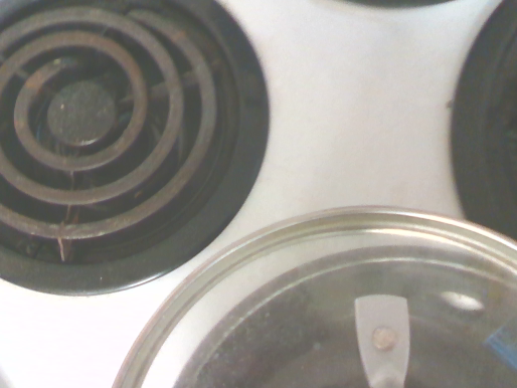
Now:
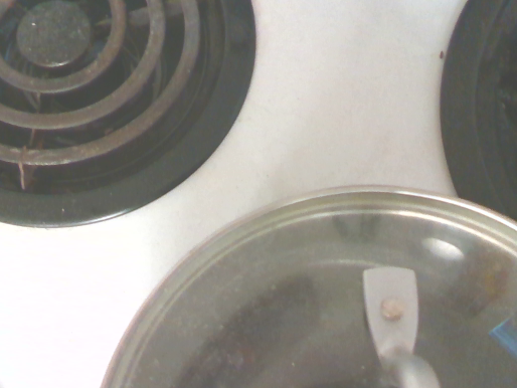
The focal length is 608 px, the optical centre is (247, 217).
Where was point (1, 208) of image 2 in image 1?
[44, 281]
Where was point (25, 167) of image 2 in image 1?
[64, 241]
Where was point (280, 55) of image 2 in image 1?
[293, 116]
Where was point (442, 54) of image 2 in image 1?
[449, 104]
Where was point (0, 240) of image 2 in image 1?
[44, 311]
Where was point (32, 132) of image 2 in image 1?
[68, 207]
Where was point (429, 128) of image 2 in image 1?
[442, 175]
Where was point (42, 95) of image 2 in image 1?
[75, 173]
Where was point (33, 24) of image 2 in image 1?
[62, 106]
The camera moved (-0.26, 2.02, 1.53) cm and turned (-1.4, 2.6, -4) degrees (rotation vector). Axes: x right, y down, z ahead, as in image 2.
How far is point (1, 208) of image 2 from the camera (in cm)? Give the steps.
Match in image 1: (44, 281)
Lens distortion: small
With the camera's turn undone = (44, 281) rotated by (1.4, -2.6, 4) degrees = (10, 251)
Parallax in y = 251 - 208 = 43 px
Pixels from centre = 251 - 217 = 34 px
Depth = (focal length * move down - pixels from centre * move ahead) / parallax = (608 * 2.02 - 34 * 1.53) / 43 = (1228.16 - 52.02) / 43 = 1176.14 / 43 = 27.4 cm
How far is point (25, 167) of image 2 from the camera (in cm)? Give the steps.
Match in image 1: (64, 241)
Lens distortion: small
With the camera's turn undone = (64, 241) rotated by (1.4, -2.6, 4) degrees = (33, 212)
Parallax in y = 212 - 167 = 45 px
Pixels from centre = 212 - 217 = -5 px
Depth = (focal length * move down - pixels from centre * move ahead) / parallax = (608 * 2.02 - (-5) * 1.53) / 45 = (1228.16 - (-7.65)) / 45 = 1235.81 / 45 = 27.5 cm
